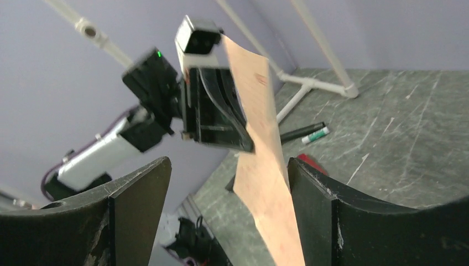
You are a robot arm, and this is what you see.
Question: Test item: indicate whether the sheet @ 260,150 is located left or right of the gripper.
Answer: right

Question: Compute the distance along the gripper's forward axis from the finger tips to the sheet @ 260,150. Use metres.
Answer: 0.07 metres

